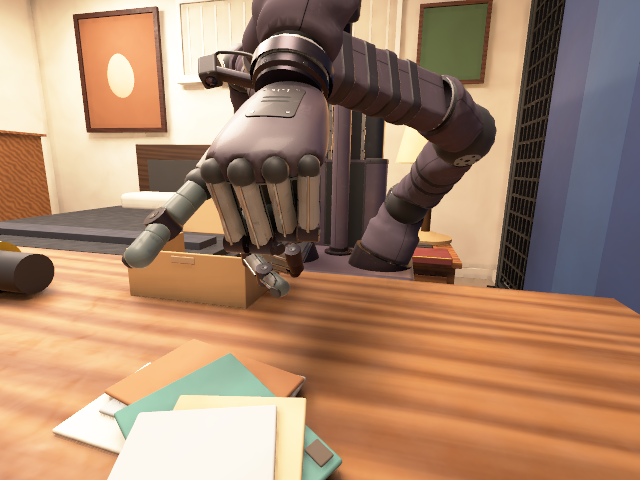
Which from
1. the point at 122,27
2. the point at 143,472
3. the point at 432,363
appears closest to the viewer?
the point at 143,472

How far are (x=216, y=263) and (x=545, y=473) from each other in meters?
0.381

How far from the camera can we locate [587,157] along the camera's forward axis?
49.41 inches

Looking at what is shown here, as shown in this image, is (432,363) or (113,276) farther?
(113,276)

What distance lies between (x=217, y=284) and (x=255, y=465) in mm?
290

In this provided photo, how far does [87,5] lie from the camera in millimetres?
3489

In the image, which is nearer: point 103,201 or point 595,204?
point 595,204

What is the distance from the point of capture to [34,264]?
47.9 cm

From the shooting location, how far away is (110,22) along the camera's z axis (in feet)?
11.197

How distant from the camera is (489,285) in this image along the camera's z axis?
2844mm

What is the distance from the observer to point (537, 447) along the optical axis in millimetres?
236

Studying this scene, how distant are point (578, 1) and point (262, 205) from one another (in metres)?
1.861

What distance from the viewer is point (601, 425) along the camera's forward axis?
258 mm

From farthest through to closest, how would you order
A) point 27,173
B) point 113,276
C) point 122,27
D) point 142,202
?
point 122,27 → point 27,173 → point 142,202 → point 113,276

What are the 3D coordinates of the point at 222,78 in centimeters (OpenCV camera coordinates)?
(-8.8, -14.6, 31.2)

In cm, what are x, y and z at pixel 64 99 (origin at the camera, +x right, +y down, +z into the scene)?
(-279.2, -153.5, 376.9)

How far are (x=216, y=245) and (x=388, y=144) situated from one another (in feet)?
6.830

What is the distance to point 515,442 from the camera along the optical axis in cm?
24.0

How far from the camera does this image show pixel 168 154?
3192 mm

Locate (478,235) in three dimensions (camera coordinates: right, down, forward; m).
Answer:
(1.411, -0.040, 3.071)

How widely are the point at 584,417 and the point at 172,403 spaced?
30.9 centimetres

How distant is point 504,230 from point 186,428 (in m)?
2.902

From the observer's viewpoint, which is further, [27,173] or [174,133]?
[174,133]
